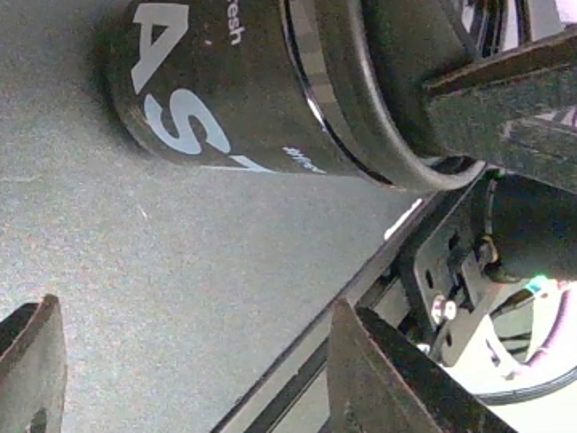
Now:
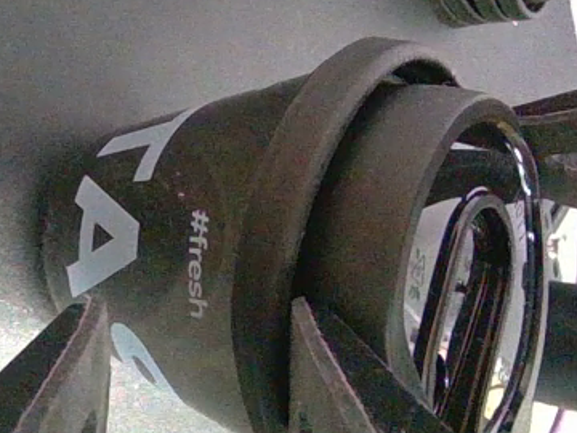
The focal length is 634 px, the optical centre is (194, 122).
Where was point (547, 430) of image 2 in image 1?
[547, 331]
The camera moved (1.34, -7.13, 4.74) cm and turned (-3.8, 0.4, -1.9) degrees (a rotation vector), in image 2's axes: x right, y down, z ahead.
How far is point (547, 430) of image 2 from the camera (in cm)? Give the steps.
Match in image 1: (547, 331)
Lens distortion: small
Without the rotation = (547, 331) rotated by (3.8, -0.4, 1.9) degrees = (528, 296)
Disparity in y = 296 - 430 = -134 px
Pixels from centre = 296 - 122 = 174 px
Depth = (focal length × move down - pixels from centre × move ahead) / disparity = (634 × (-7.13) - 174 × 4.74) / (-134) = (-4520.42 - 824.76) / (-134) = -5345.18 / (-134) = 39.9 cm
